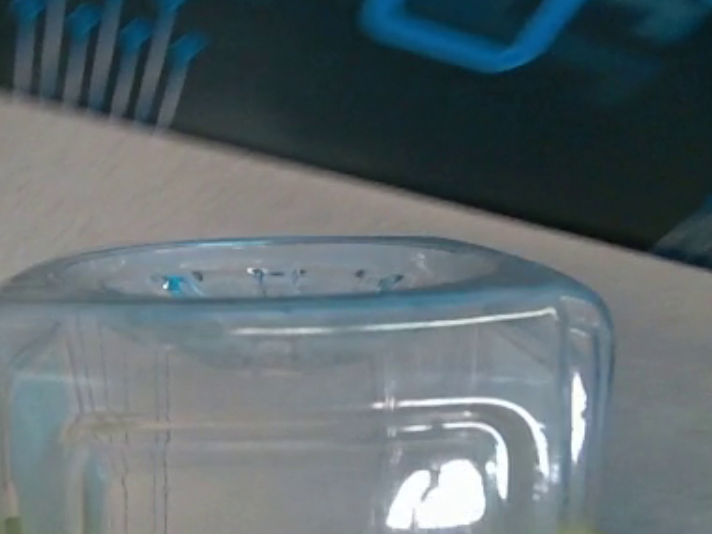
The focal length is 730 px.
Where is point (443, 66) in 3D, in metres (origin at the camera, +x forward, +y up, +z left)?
(0.551, 0.147, -0.063)

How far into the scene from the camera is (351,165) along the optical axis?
2.069ft

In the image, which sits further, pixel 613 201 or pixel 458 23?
pixel 613 201

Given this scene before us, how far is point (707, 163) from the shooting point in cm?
65.8

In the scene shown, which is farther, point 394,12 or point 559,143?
point 559,143

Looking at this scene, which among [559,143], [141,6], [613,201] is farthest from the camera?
[613,201]

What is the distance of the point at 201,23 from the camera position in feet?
1.651

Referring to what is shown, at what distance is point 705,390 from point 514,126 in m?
0.301

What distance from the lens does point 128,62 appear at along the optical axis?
0.526 meters

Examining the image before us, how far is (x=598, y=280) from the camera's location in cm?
70.2

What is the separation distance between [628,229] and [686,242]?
69 mm

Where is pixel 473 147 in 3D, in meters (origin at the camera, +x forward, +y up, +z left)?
(0.622, 0.099, -0.096)

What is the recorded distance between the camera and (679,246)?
0.757m

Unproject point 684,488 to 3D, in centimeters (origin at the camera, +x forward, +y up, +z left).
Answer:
(60.9, -17.9, -26.5)

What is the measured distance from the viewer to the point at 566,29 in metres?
0.532

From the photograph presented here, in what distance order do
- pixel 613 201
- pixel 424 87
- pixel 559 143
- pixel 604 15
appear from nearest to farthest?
pixel 604 15 → pixel 424 87 → pixel 559 143 → pixel 613 201

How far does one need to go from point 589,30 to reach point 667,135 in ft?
0.467

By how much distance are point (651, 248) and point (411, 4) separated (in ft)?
1.279

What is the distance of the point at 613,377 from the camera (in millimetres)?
642

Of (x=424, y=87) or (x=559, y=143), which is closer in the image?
(x=424, y=87)

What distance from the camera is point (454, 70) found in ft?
1.820

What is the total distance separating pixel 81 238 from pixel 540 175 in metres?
0.391

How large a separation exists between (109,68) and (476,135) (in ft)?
0.965
